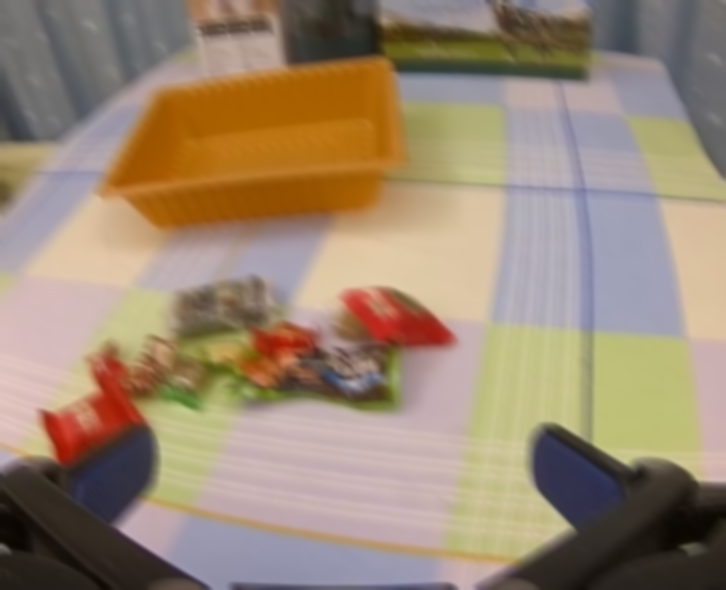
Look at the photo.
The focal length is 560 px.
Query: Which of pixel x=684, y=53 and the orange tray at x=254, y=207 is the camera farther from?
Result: Pixel x=684, y=53.
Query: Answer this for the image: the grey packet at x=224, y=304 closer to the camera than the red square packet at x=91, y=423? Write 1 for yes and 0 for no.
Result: 0
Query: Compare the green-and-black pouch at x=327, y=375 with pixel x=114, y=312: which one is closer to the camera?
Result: The green-and-black pouch at x=327, y=375.
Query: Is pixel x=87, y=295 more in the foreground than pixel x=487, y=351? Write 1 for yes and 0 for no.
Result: 0
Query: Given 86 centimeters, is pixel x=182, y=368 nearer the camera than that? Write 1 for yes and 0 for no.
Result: 1
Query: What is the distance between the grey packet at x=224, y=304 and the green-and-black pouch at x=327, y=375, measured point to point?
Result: Approx. 10.5 centimeters.
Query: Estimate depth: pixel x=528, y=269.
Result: Approx. 44.0 centimeters.
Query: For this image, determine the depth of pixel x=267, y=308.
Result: Approx. 40.8 centimeters.
